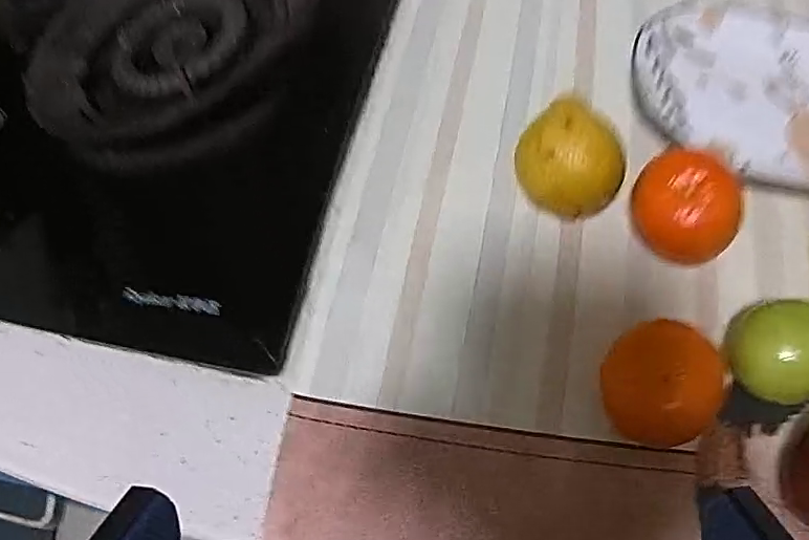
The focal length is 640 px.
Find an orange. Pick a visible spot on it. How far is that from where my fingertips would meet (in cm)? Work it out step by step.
Where the fingertips would meet: at (436, 471), depth ≈ 13.1 cm
Orange: at (662, 369), depth ≈ 29.0 cm
Forward = object depth - fingertip depth = 29.0 - 13.1 = 15.9 cm
Right of the fingertips ≈ 10.6 cm
Down from the fingertips ≈ -0.4 cm
Straight-line distance = √(forward² + right² + down²) = √(15.9² + 10.6² + (-0.4)²) = 19.1 cm
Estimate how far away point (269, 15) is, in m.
0.427
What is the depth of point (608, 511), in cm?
31.0
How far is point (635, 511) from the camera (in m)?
0.308
